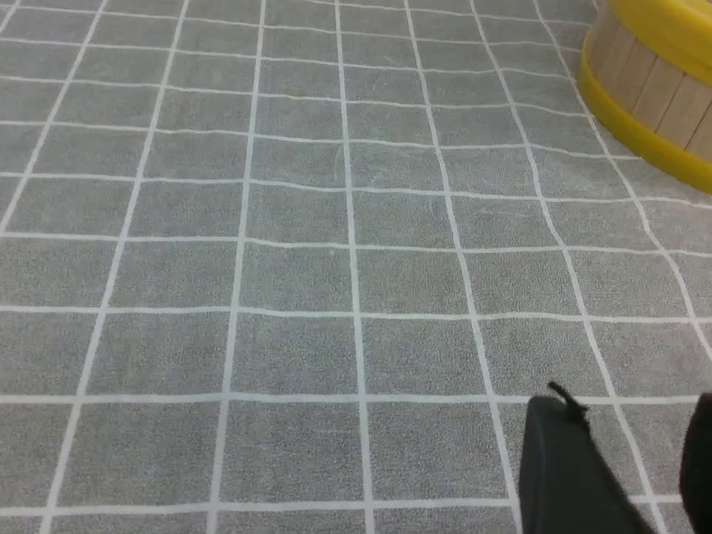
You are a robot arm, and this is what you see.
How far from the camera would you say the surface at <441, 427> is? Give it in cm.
22.9 centimeters

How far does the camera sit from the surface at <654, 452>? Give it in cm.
23.0 centimeters

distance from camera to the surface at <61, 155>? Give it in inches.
12.1 inches

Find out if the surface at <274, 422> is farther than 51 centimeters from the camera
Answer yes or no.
no

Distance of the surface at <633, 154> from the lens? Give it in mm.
356 millimeters

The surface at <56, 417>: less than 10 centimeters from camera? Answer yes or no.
no

